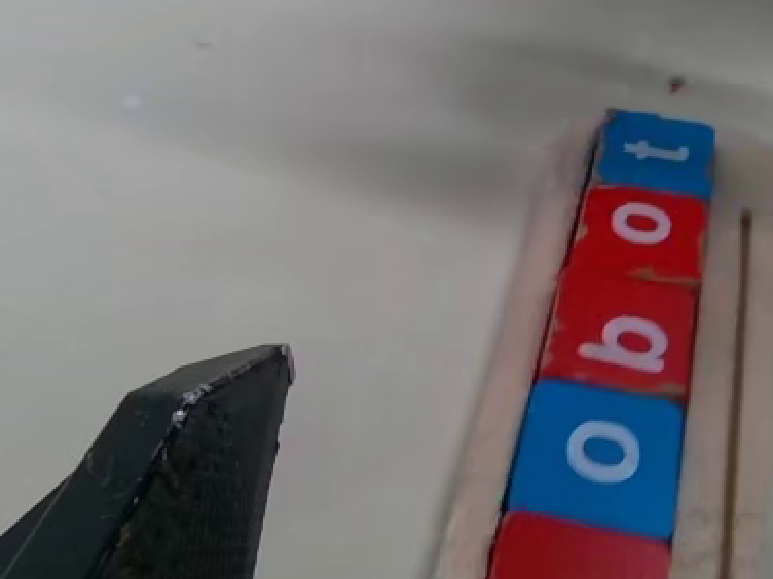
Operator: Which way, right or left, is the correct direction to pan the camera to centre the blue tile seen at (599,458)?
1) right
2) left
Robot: 1) right
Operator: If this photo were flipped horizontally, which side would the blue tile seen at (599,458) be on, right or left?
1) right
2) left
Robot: 2) left
